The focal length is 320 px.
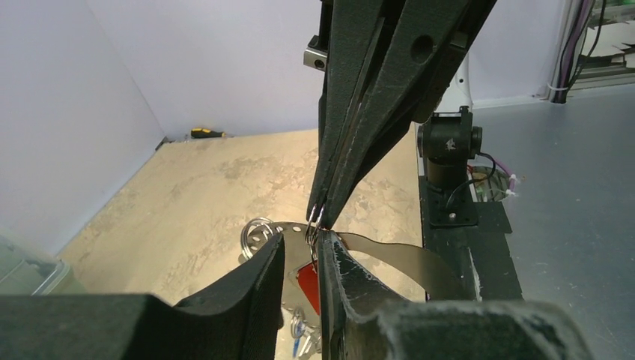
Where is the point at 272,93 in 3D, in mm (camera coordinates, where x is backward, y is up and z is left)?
(-838, 228, 128)

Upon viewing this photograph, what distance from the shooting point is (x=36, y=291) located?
0.412 meters

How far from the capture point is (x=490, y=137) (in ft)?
2.091

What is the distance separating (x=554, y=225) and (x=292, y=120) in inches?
24.89

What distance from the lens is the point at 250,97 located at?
85.7cm

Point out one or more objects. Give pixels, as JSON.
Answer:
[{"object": "keyring", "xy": [311, 235]}]

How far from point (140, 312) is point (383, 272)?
0.461 meters

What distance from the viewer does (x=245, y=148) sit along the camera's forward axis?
818mm

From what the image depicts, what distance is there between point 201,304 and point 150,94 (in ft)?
3.278

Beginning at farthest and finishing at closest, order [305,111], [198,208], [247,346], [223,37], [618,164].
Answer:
[305,111] → [223,37] → [198,208] → [618,164] → [247,346]

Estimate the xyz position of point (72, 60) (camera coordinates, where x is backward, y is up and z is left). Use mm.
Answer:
(-724, 274, 565)

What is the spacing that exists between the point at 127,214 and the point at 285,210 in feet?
1.229

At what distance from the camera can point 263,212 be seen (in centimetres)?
61.9

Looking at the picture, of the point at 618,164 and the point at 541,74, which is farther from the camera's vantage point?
the point at 541,74

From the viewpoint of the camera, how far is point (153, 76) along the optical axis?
0.871m

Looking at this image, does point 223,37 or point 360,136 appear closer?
point 360,136

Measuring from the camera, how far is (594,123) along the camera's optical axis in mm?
606

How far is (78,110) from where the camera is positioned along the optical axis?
732mm
